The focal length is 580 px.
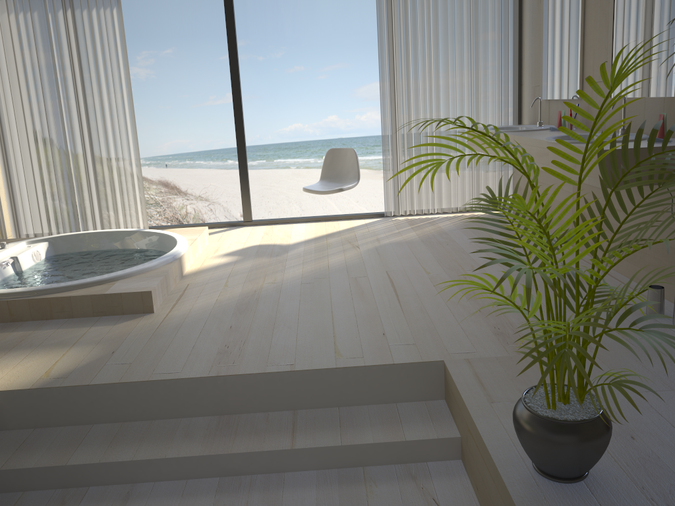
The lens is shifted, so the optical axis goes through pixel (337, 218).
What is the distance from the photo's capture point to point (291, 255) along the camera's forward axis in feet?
13.6

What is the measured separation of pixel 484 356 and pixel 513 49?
3.38m

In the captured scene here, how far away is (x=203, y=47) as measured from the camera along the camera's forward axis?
1453 centimetres

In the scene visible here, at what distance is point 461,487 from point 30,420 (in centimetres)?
170

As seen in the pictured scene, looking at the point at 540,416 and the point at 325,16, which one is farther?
the point at 325,16

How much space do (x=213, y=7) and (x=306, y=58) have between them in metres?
2.60

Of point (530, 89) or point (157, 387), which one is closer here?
point (157, 387)

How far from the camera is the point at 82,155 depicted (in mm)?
5021

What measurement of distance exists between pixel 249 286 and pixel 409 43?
2.59 meters

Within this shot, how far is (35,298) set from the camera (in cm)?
309

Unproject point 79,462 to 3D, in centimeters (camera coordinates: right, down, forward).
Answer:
(-93, 88, 211)

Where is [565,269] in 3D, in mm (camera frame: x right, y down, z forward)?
(536, 120, 1369)

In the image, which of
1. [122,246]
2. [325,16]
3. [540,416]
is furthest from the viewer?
[325,16]

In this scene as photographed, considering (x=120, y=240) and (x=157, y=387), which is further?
(x=120, y=240)

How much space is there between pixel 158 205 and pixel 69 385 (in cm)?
1294

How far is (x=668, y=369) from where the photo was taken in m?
2.19

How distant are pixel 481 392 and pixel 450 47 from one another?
3545 mm

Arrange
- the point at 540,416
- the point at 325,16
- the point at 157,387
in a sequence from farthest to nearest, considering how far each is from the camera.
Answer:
the point at 325,16 → the point at 157,387 → the point at 540,416

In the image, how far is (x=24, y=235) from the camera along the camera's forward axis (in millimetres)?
5125

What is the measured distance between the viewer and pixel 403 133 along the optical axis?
5.04 m

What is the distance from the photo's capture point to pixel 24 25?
15.7 feet

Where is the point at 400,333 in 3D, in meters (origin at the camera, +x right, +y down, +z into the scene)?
(0.29, 0.53, 2.66)

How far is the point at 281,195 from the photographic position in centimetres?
1557
